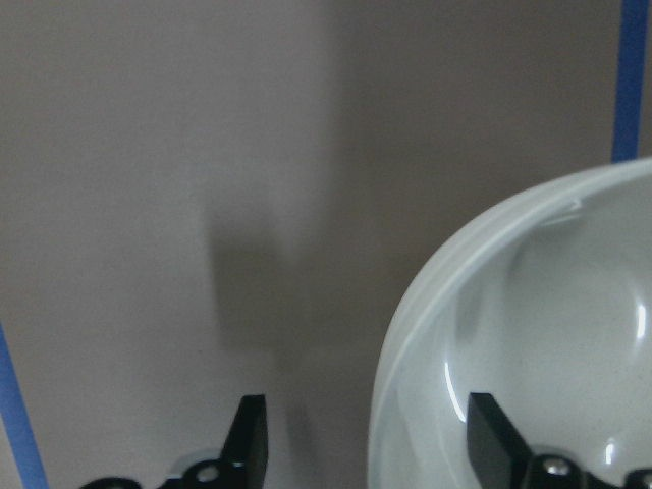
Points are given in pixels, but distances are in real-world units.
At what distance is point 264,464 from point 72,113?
132mm

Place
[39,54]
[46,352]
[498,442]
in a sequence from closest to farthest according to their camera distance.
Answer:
[498,442] → [39,54] → [46,352]

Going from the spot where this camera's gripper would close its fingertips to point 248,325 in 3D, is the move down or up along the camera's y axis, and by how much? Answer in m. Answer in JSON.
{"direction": "up", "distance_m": 0.027}

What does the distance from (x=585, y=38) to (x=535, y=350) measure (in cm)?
11.6

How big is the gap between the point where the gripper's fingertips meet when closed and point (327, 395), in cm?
3.7

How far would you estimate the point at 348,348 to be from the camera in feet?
0.62

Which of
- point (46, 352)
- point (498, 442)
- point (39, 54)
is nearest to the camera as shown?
point (498, 442)

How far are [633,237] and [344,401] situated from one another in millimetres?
127

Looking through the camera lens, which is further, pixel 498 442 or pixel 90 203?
pixel 90 203

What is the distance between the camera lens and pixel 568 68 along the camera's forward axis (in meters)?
0.17

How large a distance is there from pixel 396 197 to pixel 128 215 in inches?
3.85

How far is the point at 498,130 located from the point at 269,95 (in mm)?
84

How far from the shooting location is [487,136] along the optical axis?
173 millimetres

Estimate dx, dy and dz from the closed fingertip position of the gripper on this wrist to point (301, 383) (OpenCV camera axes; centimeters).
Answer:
(-2.4, -0.2, 3.2)

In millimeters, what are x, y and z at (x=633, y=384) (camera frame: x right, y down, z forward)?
(117, 53, 181)

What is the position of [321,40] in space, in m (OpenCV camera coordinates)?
(-0.002, -0.070, 0.160)

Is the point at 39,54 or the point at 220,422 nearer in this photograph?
the point at 39,54

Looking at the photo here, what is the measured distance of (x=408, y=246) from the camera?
18.1cm

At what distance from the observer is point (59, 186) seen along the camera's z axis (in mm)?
166

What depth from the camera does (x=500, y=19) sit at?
0.535 feet

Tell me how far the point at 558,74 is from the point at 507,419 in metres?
0.12

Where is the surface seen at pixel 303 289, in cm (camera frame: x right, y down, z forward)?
(-1.0, 1.7, 18.2)

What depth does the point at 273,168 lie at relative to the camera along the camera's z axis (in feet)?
0.56

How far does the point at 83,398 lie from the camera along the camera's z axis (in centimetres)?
18.7

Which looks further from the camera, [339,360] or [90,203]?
[339,360]

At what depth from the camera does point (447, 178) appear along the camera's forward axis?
17.6 centimetres

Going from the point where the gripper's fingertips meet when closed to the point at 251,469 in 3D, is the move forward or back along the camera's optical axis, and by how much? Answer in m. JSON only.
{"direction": "back", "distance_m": 0.034}
